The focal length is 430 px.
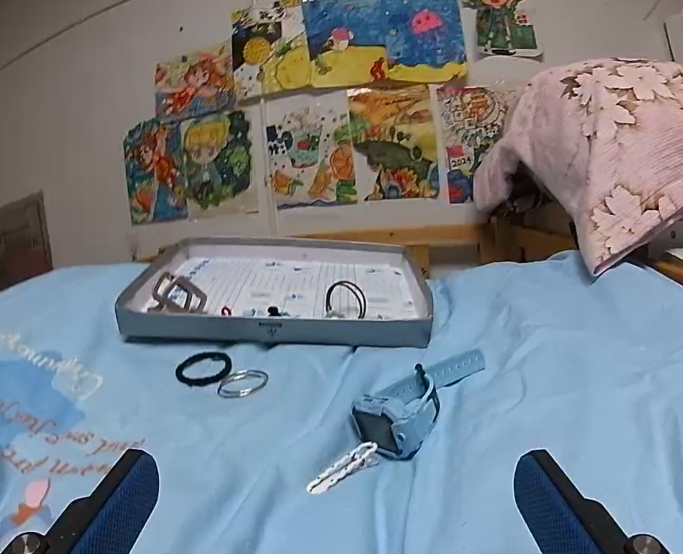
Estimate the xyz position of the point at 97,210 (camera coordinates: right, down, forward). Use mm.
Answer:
(-941, -286, 1449)

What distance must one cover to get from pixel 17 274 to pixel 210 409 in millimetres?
1887

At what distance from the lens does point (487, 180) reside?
1.100 meters

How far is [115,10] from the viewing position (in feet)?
4.240

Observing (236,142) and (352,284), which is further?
(236,142)

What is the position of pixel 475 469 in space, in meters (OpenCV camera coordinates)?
(0.071, 0.099, 0.199)

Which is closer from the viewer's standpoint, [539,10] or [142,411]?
[142,411]

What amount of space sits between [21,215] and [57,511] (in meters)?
1.906

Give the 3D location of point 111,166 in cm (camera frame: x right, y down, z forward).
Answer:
(-85.9, -44.2, 140.9)

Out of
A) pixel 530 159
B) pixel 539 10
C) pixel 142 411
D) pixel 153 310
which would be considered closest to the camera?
pixel 142 411

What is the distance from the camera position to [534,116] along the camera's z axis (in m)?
0.669

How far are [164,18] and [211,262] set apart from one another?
1.239m

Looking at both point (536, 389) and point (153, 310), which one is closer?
point (536, 389)

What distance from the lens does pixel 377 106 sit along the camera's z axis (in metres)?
1.260

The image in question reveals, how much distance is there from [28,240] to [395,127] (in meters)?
1.595

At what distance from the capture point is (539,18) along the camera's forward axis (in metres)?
1.121

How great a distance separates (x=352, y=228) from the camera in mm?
1340

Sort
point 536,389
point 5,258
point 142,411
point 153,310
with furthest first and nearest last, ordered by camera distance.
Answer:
point 5,258 → point 153,310 → point 142,411 → point 536,389

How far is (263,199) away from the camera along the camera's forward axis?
1361 mm

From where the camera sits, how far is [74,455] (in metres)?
0.243

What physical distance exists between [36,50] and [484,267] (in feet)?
6.715

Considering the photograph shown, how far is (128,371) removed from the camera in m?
0.383

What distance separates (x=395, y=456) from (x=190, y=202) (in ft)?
4.344
